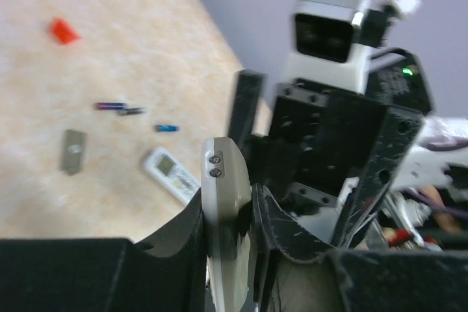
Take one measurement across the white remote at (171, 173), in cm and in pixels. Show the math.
Physical span ≈ 4.8 cm
Endpoints: (162, 185), (181, 163)
Span in the image = √((181 − 162)² + (185 − 163)²) = 29 px
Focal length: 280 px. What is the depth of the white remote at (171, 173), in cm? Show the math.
Depth = focal length × physical span / span in the image = 280 × 4.8 / 29 = 46.3 cm
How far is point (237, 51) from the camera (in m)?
0.777
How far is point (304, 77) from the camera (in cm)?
21.5
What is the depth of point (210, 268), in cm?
12.2
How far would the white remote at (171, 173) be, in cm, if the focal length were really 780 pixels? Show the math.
Depth = focal length × physical span / span in the image = 780 × 4.8 / 29 = 129.1 cm
